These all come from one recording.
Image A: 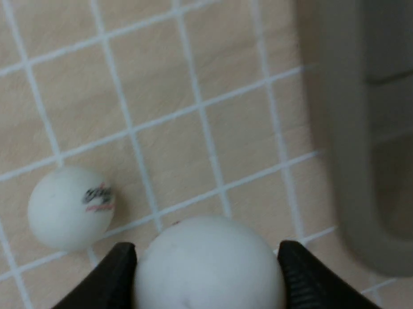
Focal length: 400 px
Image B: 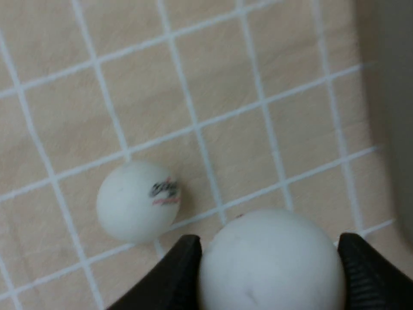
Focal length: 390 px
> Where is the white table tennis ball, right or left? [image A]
Left.
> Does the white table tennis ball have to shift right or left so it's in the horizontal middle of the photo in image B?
Right.
